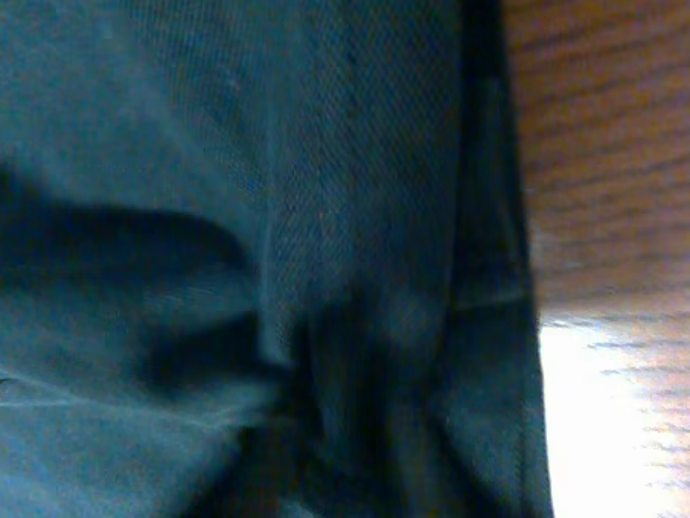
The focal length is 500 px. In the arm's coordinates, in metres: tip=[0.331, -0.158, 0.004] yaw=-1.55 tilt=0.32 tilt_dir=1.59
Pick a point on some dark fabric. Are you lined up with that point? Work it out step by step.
Dark fabric: at (198, 314)
Spot straight below the gripper: (368, 368)
Error right in the picture ≈ -0.037 m
Error up in the picture ≈ 0.012 m
Picture right, in the arm's axes = (cos(yaw), sin(yaw)) = (cos(-1.55), sin(-1.55)) = (0.021, -1.000)
Picture up, in the arm's axes = (-sin(yaw), cos(yaw)) = (1.000, 0.021)
Move = error right × picture right + error up × picture up = -0.037 × (0.021, -1.000) + 0.012 × (1.000, 0.021) = (0.011, 0.037) m
Target = tip + move = (0.331, -0.158) + (0.011, 0.037) = (0.342, -0.121) m
Distance to move = √(0.011² + 0.037²) = 0.039 m
Lined up (within 0.02 m)? 0.039 ≥ 0.02, so no
